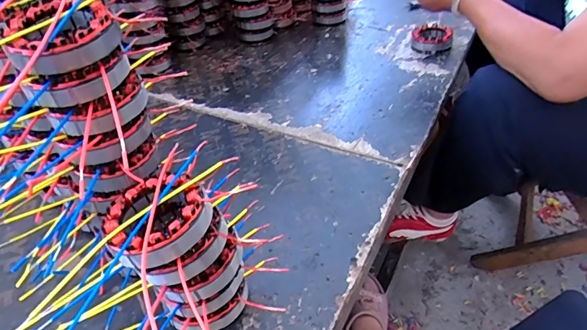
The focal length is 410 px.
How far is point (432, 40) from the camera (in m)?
0.86
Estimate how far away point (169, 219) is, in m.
0.33
